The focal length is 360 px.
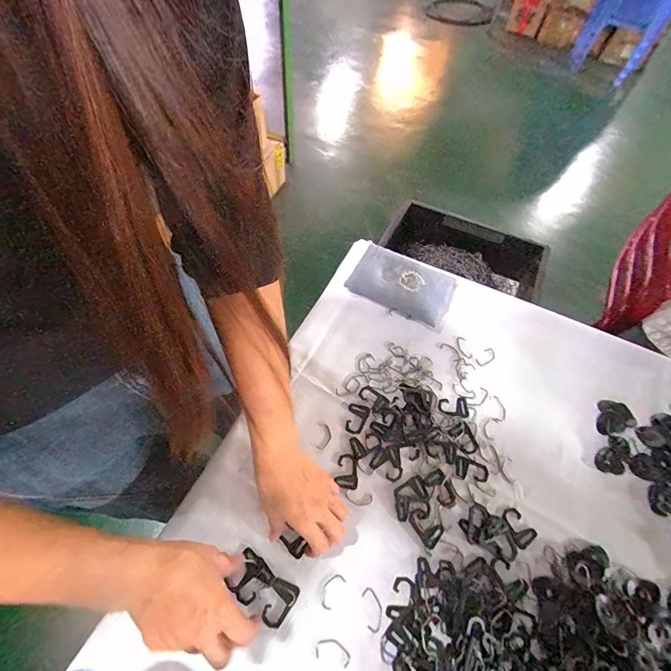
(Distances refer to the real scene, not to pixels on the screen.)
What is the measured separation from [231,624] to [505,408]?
1.387 ft

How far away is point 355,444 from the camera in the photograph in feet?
1.582

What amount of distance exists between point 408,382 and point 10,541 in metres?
0.441

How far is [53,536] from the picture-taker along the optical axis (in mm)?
249

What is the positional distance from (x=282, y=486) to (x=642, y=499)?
0.465 metres

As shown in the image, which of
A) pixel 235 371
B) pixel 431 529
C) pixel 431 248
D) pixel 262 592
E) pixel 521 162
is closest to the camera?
pixel 235 371

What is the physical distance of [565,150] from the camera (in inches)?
64.44

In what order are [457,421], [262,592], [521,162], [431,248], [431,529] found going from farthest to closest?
[521,162], [431,248], [457,421], [431,529], [262,592]

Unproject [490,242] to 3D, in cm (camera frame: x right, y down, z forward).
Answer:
(36.1, -21.7, 84.3)

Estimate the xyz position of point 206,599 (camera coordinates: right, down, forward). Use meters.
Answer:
(-0.106, 0.217, 0.297)

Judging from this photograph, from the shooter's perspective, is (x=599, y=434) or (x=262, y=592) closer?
(x=262, y=592)

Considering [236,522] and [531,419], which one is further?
[531,419]

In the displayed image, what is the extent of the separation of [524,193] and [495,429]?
171.5 centimetres

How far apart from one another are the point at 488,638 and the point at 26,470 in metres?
0.473

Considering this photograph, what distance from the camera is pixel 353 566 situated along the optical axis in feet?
1.347

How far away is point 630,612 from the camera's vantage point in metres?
0.385

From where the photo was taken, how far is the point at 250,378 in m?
0.339

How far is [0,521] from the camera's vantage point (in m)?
0.237

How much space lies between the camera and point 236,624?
0.309m

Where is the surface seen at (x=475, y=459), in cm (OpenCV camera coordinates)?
(18.7, 16.5, 48.1)

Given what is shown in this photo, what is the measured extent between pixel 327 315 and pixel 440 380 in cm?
20.5

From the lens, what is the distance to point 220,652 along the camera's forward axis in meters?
0.309

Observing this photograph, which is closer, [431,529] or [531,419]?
[431,529]
